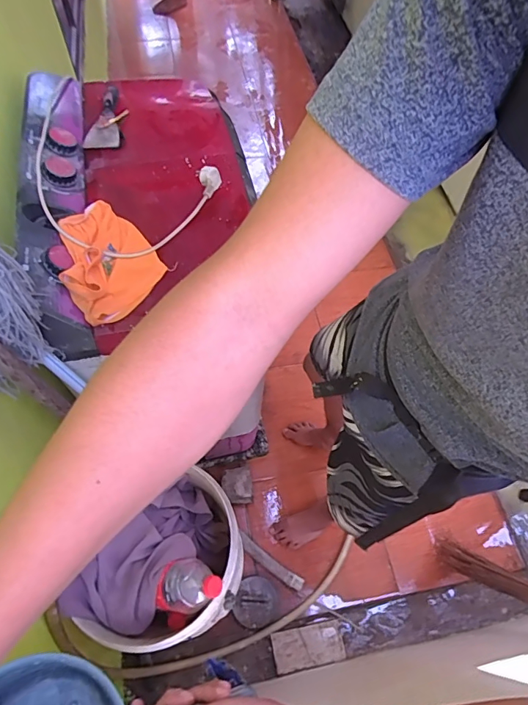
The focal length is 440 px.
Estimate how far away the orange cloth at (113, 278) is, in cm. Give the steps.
Edges: (63, 218), (132, 311)
Physical size ≈ 19.5 cm
Size in pixels = √((132 - 63)² + (311 - 218)²) = 116 px
Depth = focal length × physical size / size in pixels = 440 × 19.5 / 116 = 74.0 cm
